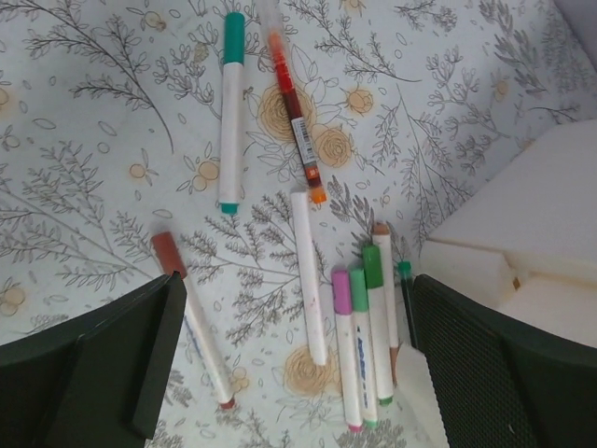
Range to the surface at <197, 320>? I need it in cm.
The depth is 24.8 cm.
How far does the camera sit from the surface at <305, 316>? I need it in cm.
Looks like 28.1 cm.
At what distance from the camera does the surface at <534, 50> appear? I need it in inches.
Its depth is about 13.3 in.
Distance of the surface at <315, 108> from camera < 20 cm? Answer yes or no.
no
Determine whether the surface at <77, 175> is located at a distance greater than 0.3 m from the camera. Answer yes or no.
no
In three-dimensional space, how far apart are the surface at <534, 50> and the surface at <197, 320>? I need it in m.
Straight line: 0.349 m.
